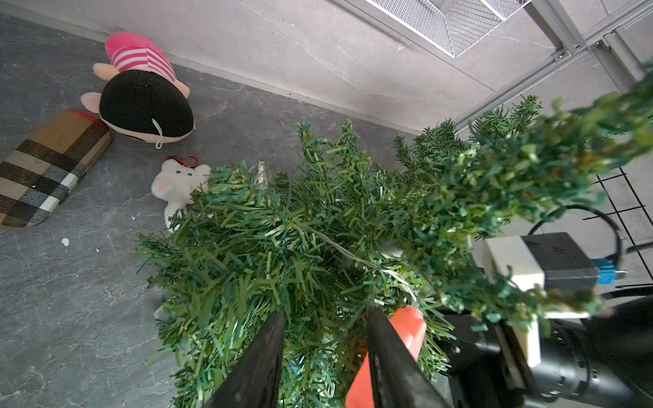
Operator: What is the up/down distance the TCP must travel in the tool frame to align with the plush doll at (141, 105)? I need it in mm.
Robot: up 49
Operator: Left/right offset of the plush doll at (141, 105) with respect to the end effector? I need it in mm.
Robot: left 258
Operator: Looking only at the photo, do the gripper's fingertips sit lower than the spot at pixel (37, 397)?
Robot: no
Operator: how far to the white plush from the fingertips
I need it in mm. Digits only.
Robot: 348
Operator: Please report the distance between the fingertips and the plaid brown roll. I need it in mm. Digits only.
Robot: 407
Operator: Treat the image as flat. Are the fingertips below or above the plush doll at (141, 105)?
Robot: below
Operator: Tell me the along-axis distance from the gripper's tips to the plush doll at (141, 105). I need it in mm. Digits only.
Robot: 276
